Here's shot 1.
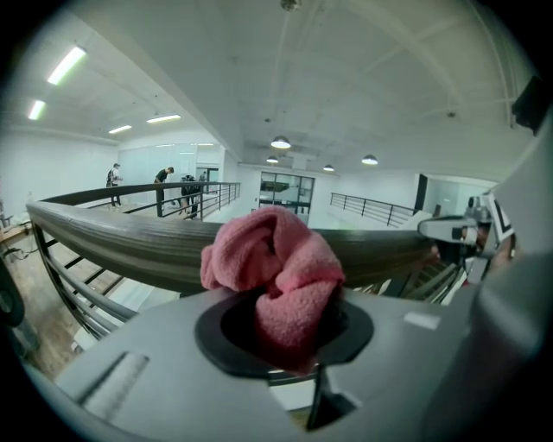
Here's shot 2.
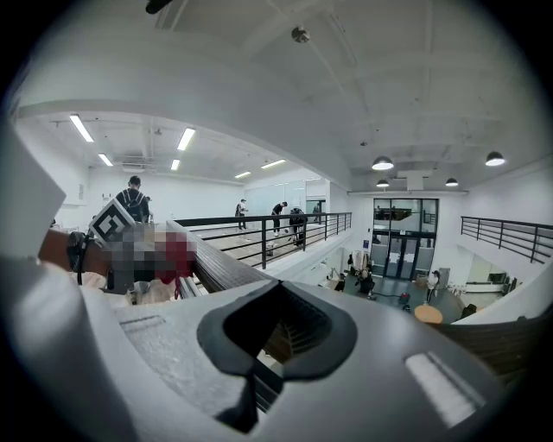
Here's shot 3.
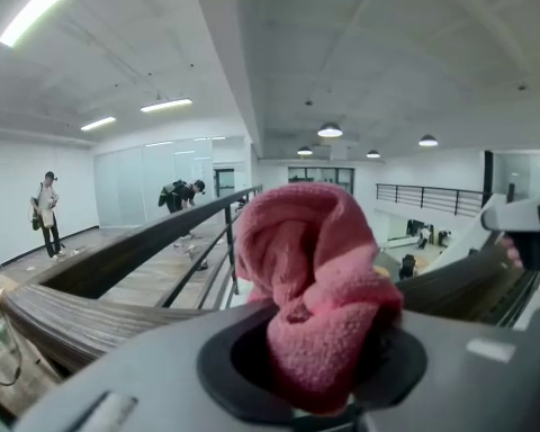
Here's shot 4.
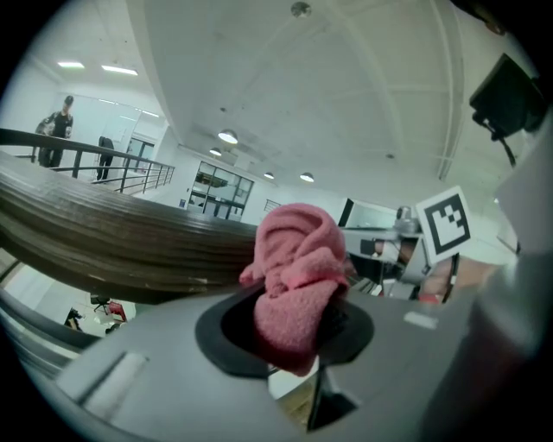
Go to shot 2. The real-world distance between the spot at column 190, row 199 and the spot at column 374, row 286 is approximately 9.93 meters.
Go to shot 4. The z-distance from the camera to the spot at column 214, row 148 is 4.83 meters.
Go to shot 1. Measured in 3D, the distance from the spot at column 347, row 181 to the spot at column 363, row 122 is 3.69 meters.
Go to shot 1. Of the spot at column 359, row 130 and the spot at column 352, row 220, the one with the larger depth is the spot at column 352, row 220.
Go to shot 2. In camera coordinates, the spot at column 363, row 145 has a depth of 2.83 meters.
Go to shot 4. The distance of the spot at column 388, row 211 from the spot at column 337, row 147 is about 3.28 meters.
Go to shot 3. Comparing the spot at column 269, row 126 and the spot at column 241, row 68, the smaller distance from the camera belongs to the spot at column 241, row 68.
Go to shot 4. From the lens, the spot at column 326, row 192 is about 5.46 meters away.
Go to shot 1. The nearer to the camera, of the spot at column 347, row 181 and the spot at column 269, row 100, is the spot at column 269, row 100.
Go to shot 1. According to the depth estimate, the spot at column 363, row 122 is 3.27 meters from the camera.
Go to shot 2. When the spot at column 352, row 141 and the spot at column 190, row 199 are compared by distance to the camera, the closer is the spot at column 352, row 141.
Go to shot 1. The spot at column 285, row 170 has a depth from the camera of 7.29 meters.
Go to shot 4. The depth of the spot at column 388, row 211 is 4.29 meters.
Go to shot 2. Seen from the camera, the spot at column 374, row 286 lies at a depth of 5.01 meters.
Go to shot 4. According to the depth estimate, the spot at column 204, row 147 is 5.72 meters from the camera.
